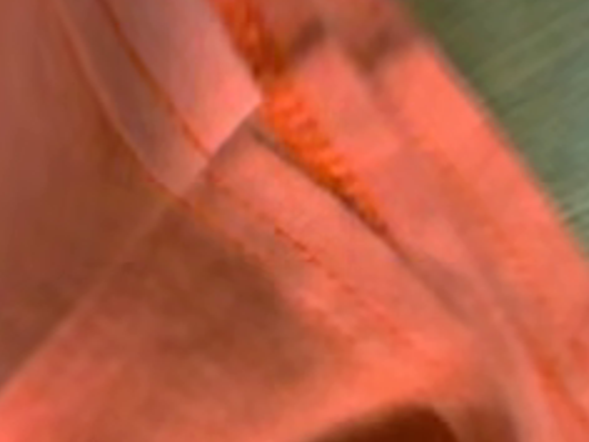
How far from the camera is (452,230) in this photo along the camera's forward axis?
0.385 feet

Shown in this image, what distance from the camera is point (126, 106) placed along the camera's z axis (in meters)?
0.12

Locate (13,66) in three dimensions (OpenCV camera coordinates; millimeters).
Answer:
(-37, -21, 117)

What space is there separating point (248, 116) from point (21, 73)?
0.102 feet

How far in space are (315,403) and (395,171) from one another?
0.04 m

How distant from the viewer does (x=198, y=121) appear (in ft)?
0.38

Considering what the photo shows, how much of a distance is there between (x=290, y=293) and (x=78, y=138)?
37 mm

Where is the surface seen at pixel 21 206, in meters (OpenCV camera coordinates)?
(-0.039, -0.002, 0.125)

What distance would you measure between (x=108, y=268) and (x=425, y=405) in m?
0.05

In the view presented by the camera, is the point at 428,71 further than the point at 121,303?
No

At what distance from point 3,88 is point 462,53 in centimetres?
6.3

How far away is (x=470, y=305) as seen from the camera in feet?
0.40

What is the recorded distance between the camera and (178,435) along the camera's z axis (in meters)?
0.14

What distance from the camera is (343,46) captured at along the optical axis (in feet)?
0.36

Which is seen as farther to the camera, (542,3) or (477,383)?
(477,383)

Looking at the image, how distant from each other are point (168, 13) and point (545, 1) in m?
0.05

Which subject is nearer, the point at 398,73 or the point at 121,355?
the point at 398,73

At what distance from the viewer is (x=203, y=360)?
132mm

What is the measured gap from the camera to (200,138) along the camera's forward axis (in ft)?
0.38

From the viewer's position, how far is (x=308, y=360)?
0.13m

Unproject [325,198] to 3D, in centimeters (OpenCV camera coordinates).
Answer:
(0.5, -0.3, 11.8)
